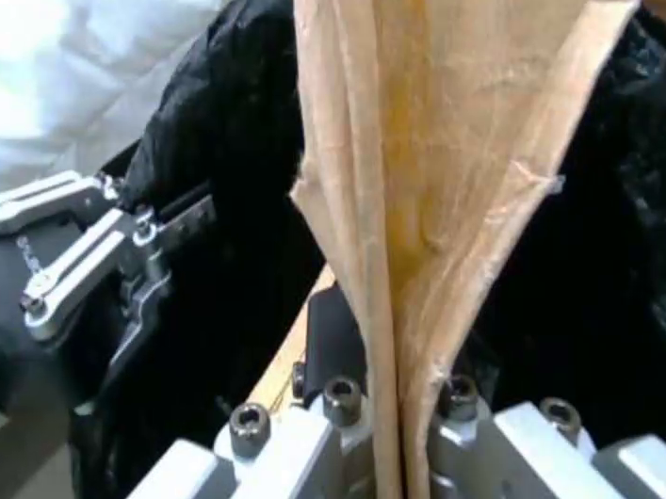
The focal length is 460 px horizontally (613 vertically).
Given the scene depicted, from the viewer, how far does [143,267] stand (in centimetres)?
19.4

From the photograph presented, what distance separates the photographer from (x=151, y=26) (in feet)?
1.660

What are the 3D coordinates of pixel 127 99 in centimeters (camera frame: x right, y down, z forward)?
(-22.8, -12.5, 51.4)

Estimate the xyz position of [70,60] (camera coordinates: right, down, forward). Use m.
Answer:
(-0.263, -0.142, 0.462)

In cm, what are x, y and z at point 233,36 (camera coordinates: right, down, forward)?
(-4.0, -6.4, 18.8)

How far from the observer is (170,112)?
0.195 metres

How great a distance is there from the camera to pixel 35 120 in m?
0.453

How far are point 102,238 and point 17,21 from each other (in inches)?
13.90

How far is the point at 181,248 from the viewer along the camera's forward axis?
212 mm

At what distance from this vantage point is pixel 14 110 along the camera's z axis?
1.442ft

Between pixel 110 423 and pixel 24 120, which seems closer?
pixel 110 423

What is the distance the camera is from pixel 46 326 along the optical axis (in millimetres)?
159

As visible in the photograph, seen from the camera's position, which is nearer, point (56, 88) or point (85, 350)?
point (85, 350)

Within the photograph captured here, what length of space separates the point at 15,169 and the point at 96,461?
35.9 centimetres

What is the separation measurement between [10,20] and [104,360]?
36.8 cm

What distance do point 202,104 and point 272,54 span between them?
34mm

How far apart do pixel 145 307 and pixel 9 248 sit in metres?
0.053

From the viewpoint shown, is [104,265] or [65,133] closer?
[104,265]

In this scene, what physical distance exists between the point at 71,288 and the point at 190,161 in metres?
0.066

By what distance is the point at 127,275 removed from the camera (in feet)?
0.628

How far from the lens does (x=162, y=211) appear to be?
205 millimetres
